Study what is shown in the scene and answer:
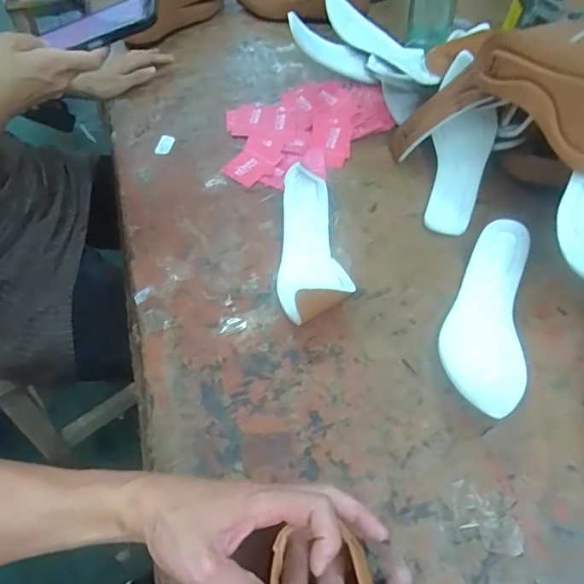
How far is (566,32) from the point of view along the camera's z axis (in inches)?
22.14

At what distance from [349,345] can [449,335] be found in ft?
0.332

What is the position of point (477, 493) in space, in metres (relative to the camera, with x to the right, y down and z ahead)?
(0.153, 0.166, 0.422)

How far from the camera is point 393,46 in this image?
2.767 ft

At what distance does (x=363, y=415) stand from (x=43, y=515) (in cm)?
26.5

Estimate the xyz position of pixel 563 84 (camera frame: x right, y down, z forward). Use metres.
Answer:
(0.265, -0.203, 0.498)

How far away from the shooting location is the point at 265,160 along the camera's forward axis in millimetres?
694

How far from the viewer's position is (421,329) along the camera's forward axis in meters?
0.522

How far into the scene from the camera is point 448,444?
0.449m

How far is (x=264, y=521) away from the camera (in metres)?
0.341

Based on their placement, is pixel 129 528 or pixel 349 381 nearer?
pixel 129 528

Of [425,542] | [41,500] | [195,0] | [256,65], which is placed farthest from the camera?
[195,0]

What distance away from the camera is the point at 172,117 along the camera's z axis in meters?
0.771

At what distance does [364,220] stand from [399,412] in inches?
9.99

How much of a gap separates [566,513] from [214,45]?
88.8 cm

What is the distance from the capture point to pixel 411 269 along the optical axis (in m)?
0.576

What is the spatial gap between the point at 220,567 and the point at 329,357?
9.10 inches

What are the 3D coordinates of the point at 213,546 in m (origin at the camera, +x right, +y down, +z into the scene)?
(-0.050, 0.163, 0.327)

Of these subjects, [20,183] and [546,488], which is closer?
[546,488]

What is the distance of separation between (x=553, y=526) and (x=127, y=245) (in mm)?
511

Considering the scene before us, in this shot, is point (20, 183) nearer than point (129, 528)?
No

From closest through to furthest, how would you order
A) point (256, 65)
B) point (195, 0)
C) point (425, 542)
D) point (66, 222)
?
point (425, 542) → point (66, 222) → point (256, 65) → point (195, 0)

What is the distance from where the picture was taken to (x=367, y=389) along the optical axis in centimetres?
48.1
